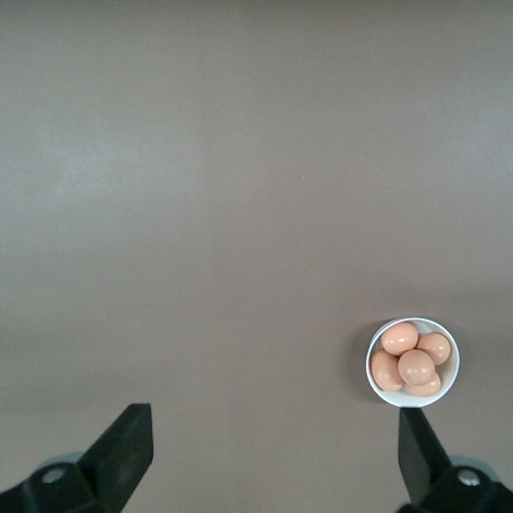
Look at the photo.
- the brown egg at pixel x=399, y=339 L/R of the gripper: right
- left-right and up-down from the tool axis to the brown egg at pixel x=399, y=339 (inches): right 5.1; down 3.1
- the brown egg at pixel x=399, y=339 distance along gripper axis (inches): 14.0
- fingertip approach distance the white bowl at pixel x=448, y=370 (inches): 14.5
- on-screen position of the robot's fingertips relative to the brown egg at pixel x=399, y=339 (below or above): below
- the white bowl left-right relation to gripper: right
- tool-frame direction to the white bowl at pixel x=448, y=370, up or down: down
